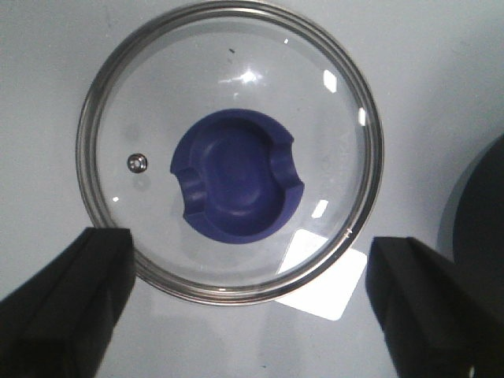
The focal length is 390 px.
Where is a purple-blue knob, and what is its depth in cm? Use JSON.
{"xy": [237, 185], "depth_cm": 18.1}
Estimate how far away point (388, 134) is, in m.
0.237
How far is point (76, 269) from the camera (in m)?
0.085
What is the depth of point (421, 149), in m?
0.240
